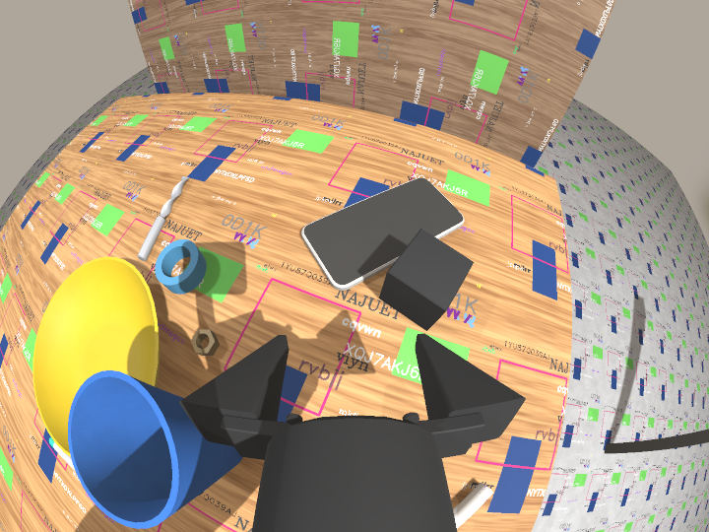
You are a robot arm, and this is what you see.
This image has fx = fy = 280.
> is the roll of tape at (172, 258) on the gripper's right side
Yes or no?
No.
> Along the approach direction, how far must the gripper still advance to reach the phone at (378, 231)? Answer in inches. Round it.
Around 5 in.
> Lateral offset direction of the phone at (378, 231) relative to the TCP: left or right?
Right.
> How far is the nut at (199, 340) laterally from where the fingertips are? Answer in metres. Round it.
0.12 m to the left.
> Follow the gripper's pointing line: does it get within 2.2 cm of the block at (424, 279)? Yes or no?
No.
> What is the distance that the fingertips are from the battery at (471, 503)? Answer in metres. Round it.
Around 0.16 m.
